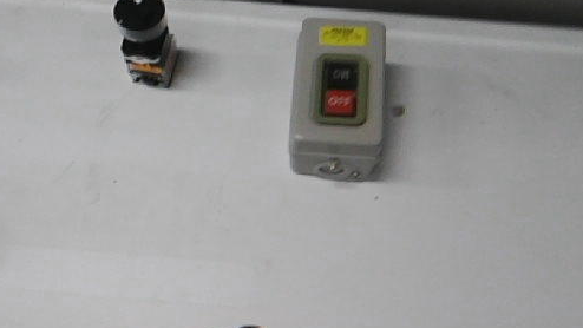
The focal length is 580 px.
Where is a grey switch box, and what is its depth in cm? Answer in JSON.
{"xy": [339, 84], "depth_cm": 37.0}
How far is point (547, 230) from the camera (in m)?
0.380
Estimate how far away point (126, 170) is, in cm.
41.2
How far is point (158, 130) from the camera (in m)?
0.424
